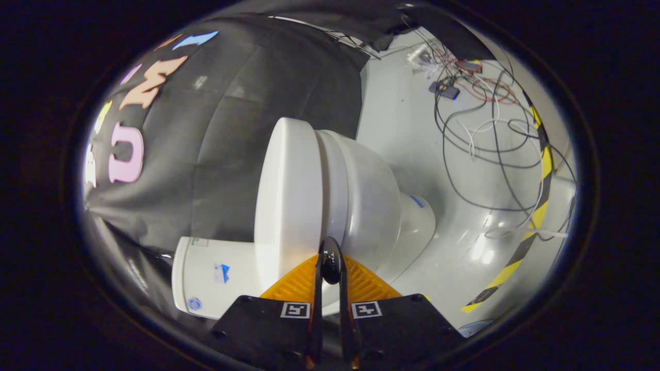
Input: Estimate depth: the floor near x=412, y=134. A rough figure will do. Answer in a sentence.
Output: The estimated depth of the floor near x=412, y=134 from the camera is 55 cm.
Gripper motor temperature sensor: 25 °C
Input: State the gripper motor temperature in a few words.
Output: 25 °C
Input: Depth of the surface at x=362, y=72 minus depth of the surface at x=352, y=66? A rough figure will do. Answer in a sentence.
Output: The surface at x=362, y=72 is farther from the camera than the surface at x=352, y=66 by 24 cm.
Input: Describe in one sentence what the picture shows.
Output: A fisheye view over a gripper shows a white toilet on a grey floor beside a black covering with colorful letters, with loose cables nearby.
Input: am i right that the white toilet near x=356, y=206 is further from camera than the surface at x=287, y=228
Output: Yes.
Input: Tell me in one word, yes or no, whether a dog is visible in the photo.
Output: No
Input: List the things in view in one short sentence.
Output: A white toilet, tangled cables, striped tape, colorful letters, a black sheet and a gripper are in view.
